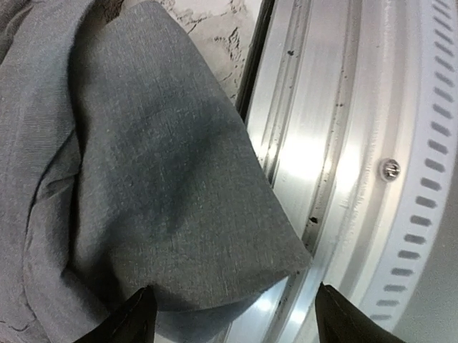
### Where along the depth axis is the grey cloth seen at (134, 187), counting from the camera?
9.6 centimeters.

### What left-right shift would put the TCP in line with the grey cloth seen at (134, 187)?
Left by 4.3 centimeters.

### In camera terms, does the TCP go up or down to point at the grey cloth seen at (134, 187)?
Up.

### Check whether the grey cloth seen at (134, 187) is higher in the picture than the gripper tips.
Yes.

